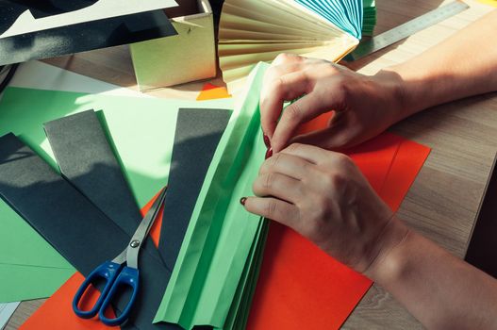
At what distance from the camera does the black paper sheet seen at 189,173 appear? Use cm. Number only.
72.9

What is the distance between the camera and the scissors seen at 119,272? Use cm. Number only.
65.2

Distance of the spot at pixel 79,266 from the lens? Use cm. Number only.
66.1

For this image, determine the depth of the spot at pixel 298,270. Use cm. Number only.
66.8

